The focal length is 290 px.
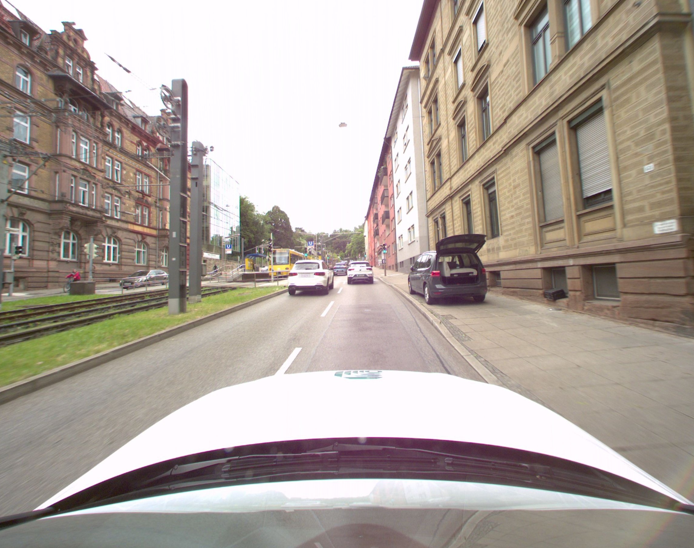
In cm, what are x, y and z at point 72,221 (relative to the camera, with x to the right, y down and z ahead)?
(-2283, -437, 2493)

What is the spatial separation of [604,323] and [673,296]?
116 centimetres

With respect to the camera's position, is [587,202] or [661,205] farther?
[587,202]

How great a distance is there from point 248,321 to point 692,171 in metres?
9.33

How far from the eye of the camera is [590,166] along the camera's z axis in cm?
630

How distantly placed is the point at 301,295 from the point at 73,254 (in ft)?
82.5

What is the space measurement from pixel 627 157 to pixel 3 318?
1778 cm

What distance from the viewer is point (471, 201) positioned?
39.8 feet

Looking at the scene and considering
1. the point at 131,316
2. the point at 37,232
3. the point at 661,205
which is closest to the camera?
the point at 661,205

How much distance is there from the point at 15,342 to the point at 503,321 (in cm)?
1049

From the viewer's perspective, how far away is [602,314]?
19.6 feet

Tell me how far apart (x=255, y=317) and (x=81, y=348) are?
3839 millimetres

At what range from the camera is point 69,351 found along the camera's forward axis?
4895 millimetres

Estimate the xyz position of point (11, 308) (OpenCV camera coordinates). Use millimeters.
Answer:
(-12978, 1311, 11806)

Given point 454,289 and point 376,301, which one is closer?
point 454,289

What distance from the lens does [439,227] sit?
654 inches

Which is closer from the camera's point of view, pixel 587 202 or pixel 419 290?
pixel 587 202

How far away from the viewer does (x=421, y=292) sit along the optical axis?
391 inches

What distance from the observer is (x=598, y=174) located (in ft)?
20.1

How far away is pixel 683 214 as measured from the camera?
178 inches

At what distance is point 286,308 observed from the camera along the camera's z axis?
33.4 ft

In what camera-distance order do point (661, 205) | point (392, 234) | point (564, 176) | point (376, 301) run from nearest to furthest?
1. point (661, 205)
2. point (564, 176)
3. point (376, 301)
4. point (392, 234)

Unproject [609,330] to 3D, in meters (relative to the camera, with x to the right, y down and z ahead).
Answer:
(4.69, 0.99, 5.15)
